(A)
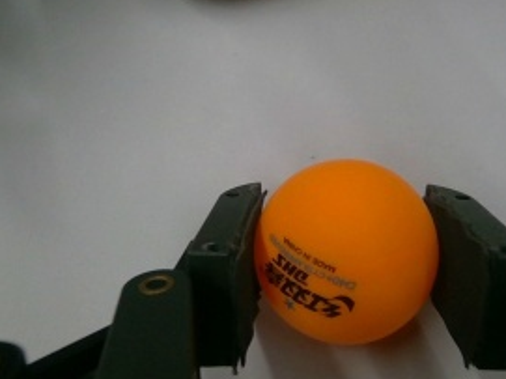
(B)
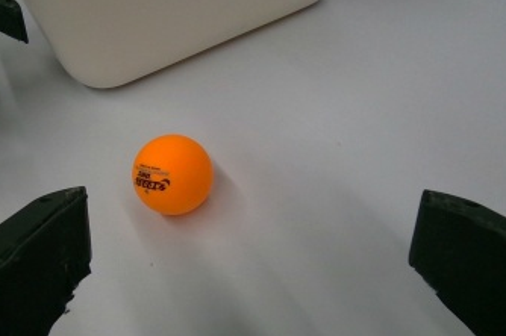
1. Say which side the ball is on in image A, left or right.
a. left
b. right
b.
